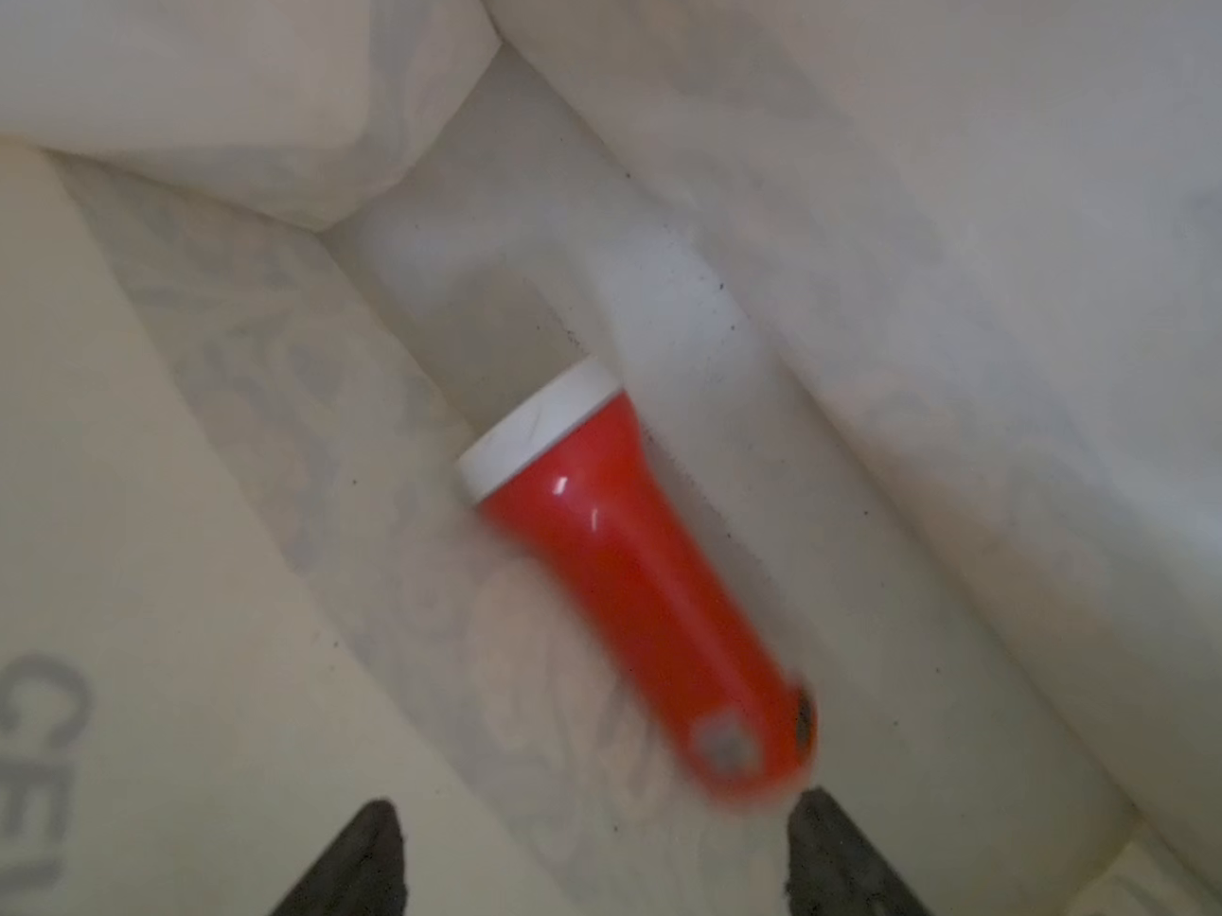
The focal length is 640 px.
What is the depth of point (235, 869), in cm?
9.1
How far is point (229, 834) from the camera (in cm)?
9.2
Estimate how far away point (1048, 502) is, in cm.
13.2
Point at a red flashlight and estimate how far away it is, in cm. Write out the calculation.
Position in the image: (556, 476)
Endpoints: (523, 403), (761, 795)
Apparent size = √((761 - 523)² + (795 - 403)²) = 459 px
Physical size ≈ 11.8 cm
Distance from the camera = focal length · physical size / apparent size = 640 · 11.8 / 459 = 16.5 cm
